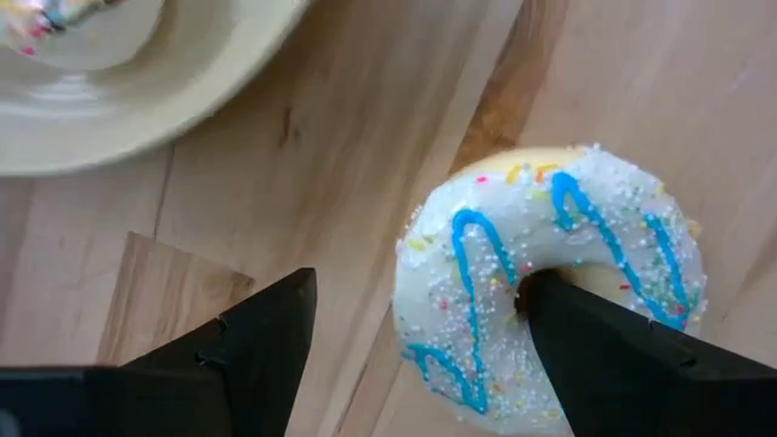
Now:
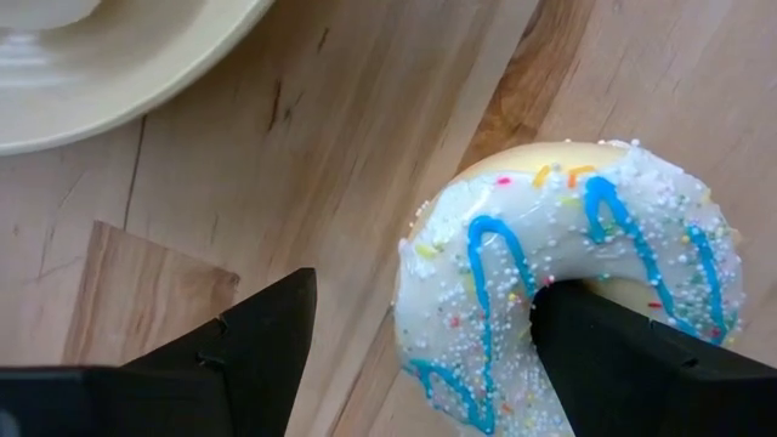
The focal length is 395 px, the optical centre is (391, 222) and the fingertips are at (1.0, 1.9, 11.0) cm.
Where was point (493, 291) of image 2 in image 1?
[476, 276]
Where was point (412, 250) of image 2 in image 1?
[405, 245]
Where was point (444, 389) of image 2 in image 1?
[439, 370]
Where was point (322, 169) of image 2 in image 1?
[326, 181]
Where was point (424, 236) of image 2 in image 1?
[415, 231]
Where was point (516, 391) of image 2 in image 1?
[505, 372]
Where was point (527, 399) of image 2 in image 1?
[516, 379]
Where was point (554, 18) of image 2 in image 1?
[524, 47]
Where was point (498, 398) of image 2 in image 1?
[488, 378]
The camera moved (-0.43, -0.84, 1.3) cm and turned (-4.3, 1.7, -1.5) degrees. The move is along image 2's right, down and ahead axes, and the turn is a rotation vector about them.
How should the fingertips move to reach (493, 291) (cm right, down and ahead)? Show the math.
In image 1: (476, 276)
Lens distortion: small
Corrected for the turn = (476, 276) rotated by (4.3, -1.7, 1.5) degrees = (462, 248)
Parallax in y = 248 - 291 = -43 px
Pixels from centre = 248 - 222 = 26 px
Depth = (focal length * move down - pixels from centre * move ahead) / parallax = (395 * (-0.84) - 26 * 1.3) / (-43) = (-331.8 - 33.8) / (-43) = -365.6 / (-43) = 8.5 cm
Right of the camera = (x - centre x) * depth / focal length = (493 - 391) * 8.5 / 395 = 2.2 cm
Down from the camera = (y - centre y) * depth / focal length = (291 - 222) * 8.5 / 395 = 1.5 cm
Offset = (right, down, depth) - fingertips = (2.2, 1.5, 8.5) - (1.0, 1.9, 11.0) = (1.2, -0.4, -2.5) cm
Would the fingertips close on that exact spot? maybe
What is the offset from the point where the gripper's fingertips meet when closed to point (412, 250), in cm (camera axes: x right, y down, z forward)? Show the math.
In image 1: (405, 245)
Lens distortion: small
Corrected for the turn = (405, 245) rotated by (4.3, -1.7, 1.5) degrees = (393, 216)
Parallax in y = 216 - 250 = -34 px
Pixels from centre = 216 - 222 = -6 px
Depth = (focal length * move down - pixels from centre * move ahead) / parallax = (395 * (-0.84) - (-6) * 1.3) / (-34) = (-331.8 - (-7.8)) / (-34) = -324 / (-34) = 9.5 cm
Right of the camera = (x - centre x) * depth / focal length = (412 - 391) * 9.5 / 395 = 0.5 cm
Down from the camera = (y - centre y) * depth / focal length = (250 - 222) * 9.5 / 395 = 0.7 cm
Offset = (right, down, depth) - fingertips = (0.5, 0.7, 9.5) - (1.0, 1.9, 11.0) = (-0.5, -1.2, -1.5) cm
Would the fingertips close on that exact spot? maybe
